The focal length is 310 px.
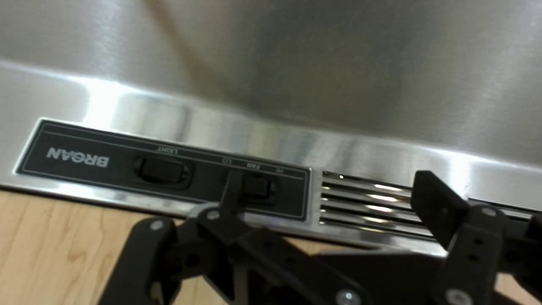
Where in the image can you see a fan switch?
(257, 187)

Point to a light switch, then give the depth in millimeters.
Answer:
(161, 170), 161 millimeters

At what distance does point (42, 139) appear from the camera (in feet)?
0.521

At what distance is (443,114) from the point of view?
17.1 cm

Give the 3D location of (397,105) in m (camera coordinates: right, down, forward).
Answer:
(0.067, -0.026, 0.169)

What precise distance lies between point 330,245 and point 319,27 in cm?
10.8

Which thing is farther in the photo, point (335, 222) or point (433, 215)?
point (335, 222)

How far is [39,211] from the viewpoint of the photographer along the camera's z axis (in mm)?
149

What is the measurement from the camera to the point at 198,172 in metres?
0.164

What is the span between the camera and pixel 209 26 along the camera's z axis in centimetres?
14.5

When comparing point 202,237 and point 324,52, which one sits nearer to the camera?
point 202,237

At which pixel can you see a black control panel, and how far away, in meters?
[119,187], 0.156 meters

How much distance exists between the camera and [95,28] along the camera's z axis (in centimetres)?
15.0

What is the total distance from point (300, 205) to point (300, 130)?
0.045 metres

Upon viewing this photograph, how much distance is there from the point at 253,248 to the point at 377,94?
0.374ft

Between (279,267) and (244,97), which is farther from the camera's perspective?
(244,97)

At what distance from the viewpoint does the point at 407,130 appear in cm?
18.1

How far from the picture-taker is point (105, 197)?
6.03 inches

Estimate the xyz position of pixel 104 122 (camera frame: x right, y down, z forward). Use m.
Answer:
(-0.091, -0.017, 0.167)

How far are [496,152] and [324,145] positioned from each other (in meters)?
0.107
